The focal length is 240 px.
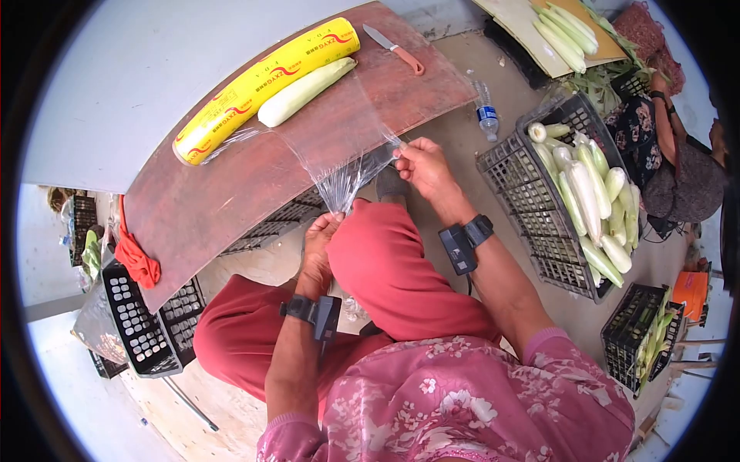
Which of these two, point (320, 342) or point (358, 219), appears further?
point (320, 342)

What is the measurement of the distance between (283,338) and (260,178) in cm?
28.7

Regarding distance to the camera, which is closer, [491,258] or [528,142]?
[491,258]

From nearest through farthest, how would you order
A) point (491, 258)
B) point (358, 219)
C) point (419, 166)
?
point (358, 219) → point (491, 258) → point (419, 166)

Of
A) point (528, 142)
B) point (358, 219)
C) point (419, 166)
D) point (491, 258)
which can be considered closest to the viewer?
point (358, 219)

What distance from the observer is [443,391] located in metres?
0.19

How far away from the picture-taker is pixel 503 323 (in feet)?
0.98

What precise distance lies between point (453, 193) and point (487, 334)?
226 millimetres

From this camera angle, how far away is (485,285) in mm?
322

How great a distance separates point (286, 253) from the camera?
2.298 feet

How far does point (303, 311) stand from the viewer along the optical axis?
343 millimetres

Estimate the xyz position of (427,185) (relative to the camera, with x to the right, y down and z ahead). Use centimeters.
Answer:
(7.5, -8.1, 35.5)

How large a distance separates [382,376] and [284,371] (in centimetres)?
14.1

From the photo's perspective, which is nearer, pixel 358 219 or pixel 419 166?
pixel 358 219

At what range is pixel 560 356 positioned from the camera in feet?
0.57

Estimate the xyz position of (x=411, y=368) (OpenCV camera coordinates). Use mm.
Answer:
(40, 157, 253)

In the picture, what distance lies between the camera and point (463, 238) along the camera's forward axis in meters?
0.31

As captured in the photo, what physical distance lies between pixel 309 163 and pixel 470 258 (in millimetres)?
306

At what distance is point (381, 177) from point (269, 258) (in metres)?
0.43

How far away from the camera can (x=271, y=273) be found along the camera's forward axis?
708mm

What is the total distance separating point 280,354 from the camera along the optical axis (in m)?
0.29

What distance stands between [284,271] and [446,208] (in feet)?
1.84

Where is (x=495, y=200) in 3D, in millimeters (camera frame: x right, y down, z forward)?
(359, -116, 665)
